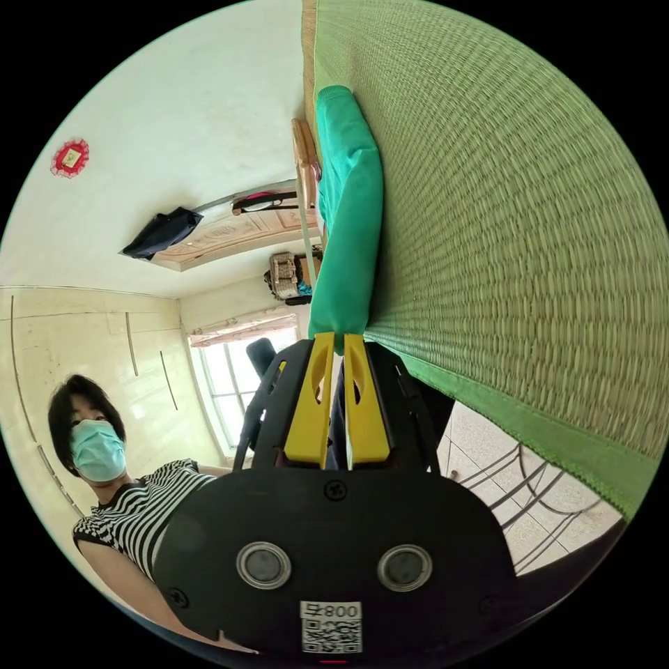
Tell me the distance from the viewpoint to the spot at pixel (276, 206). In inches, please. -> 41.8 in
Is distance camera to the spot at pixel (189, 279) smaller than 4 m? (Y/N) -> Y
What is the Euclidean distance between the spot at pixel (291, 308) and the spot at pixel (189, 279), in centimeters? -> 150.8 cm
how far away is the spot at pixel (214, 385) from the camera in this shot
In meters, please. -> 3.189 m
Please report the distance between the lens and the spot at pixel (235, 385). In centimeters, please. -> 318.1 cm
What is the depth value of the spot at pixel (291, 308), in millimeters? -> 2782 mm
